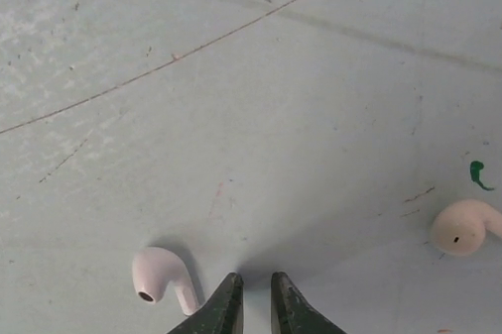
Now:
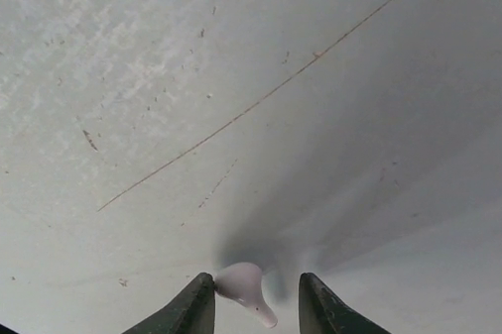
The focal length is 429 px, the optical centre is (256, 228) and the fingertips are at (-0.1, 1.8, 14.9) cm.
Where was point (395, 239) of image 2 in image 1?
[224, 261]
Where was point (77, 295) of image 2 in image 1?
out of view
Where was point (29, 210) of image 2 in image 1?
out of view
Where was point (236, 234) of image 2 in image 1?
[71, 221]
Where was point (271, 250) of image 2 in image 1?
[103, 248]
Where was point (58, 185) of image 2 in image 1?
out of view
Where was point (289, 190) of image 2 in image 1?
[130, 185]
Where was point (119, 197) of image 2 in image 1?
out of view
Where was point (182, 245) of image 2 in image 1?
[13, 222]
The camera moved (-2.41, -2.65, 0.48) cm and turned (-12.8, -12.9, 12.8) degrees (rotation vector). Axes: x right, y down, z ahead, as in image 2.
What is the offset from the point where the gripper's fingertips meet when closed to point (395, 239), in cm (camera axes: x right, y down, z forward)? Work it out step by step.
Match in image 1: (224, 261)
Lens distortion: small
Corrected for the turn = (224, 261) rotated by (12.8, 12.9, -12.8) degrees = (318, 160)
Disparity in y = 160 - 239 = -79 px
Pixels from centre = 160 - 228 = -68 px
Depth = (focal length × move down - pixels from centre × move ahead) / disparity = (429 × (-2.65) - (-68) × 0.48) / (-79) = (-1136.85 - (-32.64)) / (-79) = -1104.21 / (-79) = 14.0 cm
Right of the camera = (x - centre x) × depth / focal length = (395 - 256) × 14.0 / 429 = 4.5 cm
Down from the camera = (y - centre y) × depth / focal length = (239 - 228) × 14.0 / 429 = 0.4 cm
Offset = (right, down, depth) - fingertips = (4.5, 0.4, 14.0) - (-0.1, 1.8, 14.9) = (4.6, -1.4, -0.9) cm
Is that point where the fingertips would close? maybe
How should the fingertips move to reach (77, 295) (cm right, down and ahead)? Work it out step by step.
Match in image 1: out of view, so can't triangulate
Depth ≈ 17.3 cm
Right of the camera = (x - centre x) × depth / focal length = (77 - 256) × 17.3 / 429 = -7.2 cm
Down from the camera = (y - centre y) × depth / focal length = (295 - 228) × 17.3 / 429 = 2.7 cm
Offset = (right, down, depth) - fingertips = (-7.2, 2.7, 17.3) - (-0.1, 1.8, 14.9) = (-7.1, 0.9, 2.4) cm
Is that point where the fingertips would close? no
